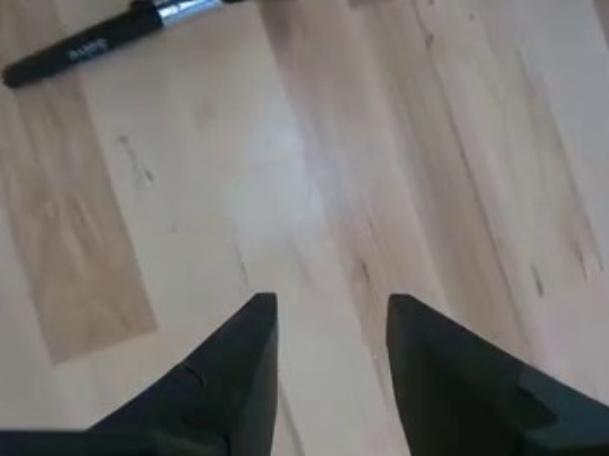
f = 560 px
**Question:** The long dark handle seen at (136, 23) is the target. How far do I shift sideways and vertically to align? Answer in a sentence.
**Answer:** The lateral and vertical move bringing the gripper in line with the long dark handle seen at (136, 23) is 73 mm left and 48 mm up.

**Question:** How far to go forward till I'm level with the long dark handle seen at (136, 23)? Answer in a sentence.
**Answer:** Along the tool axis, the long dark handle seen at (136, 23) sits beyond the tool tip by 164 mm.

